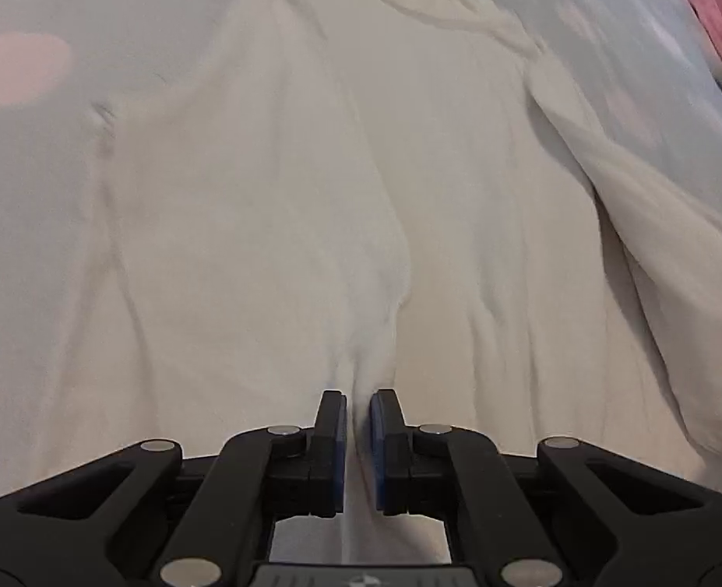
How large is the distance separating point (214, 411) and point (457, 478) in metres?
0.162

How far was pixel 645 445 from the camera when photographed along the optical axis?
29.7 cm

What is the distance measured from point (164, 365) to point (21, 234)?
0.095 m

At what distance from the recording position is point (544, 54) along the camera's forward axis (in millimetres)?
475

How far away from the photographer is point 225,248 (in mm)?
266

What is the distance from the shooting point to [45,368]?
0.701 ft

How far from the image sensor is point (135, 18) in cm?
32.9

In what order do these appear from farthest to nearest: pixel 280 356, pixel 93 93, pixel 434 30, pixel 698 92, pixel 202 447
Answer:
pixel 698 92 → pixel 434 30 → pixel 93 93 → pixel 280 356 → pixel 202 447

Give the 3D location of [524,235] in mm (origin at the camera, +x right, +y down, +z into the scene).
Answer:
(99, -35, 341)

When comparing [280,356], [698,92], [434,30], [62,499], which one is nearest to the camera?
[62,499]

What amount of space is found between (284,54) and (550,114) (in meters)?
0.204

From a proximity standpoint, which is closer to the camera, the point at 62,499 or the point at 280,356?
the point at 62,499

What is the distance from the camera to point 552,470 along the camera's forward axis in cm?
8.8

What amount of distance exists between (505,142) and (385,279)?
16.4 cm

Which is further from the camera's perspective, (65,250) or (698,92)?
(698,92)

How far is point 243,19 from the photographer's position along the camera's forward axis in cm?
35.9

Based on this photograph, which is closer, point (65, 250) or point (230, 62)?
point (65, 250)

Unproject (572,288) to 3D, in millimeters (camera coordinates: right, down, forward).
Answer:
(127, -2, 334)

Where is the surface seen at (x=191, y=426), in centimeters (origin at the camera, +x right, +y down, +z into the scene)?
(-6.8, 5.4, 22.4)

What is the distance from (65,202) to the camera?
25.0 centimetres

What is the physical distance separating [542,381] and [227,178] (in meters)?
0.193

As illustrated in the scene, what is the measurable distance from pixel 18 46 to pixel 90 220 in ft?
0.475

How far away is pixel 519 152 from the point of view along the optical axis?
1.259ft
